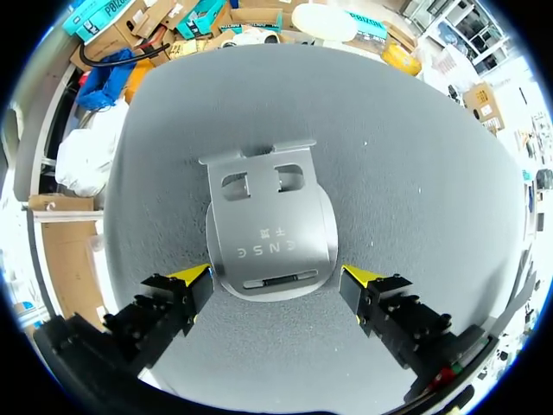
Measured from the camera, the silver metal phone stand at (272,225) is 3.8 inches away.
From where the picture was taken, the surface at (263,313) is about 4.3 inches away.
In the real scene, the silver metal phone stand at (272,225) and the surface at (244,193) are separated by 1.0 inches, point to point.
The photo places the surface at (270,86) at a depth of 4.6 inches.
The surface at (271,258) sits 3.7 inches from the camera.
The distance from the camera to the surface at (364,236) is 4.5 inches.
